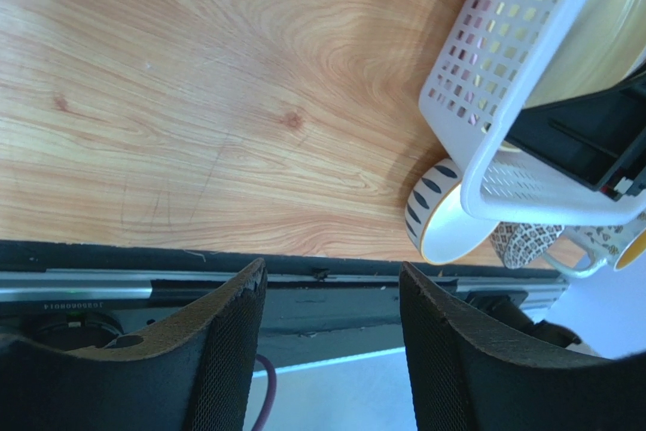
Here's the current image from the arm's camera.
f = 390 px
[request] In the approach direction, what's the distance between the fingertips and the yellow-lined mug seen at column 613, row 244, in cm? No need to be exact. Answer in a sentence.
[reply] The remaining forward travel before the fingers are even with the yellow-lined mug seen at column 613, row 244 is 19 centimetres.
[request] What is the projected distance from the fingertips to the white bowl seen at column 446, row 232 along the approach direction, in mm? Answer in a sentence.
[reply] Along where the gripper points, the separation between its tips and the white bowl seen at column 446, row 232 is 150 millimetres.
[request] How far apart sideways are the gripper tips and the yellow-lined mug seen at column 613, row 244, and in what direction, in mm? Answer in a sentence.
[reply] Centering the tool tip on the yellow-lined mug seen at column 613, row 244 calls for a sideways translation of 327 millimetres to the right.
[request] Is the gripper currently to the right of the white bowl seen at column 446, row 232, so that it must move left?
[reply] no
